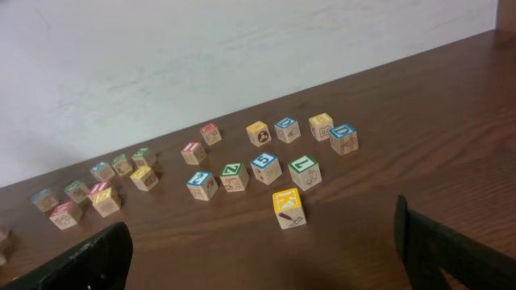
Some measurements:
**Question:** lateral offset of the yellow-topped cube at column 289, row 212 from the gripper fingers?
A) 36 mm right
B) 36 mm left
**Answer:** A)

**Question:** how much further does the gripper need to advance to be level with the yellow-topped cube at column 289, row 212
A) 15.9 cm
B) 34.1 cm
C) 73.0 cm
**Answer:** A)

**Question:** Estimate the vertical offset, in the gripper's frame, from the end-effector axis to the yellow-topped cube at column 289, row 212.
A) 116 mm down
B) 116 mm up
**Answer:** A)

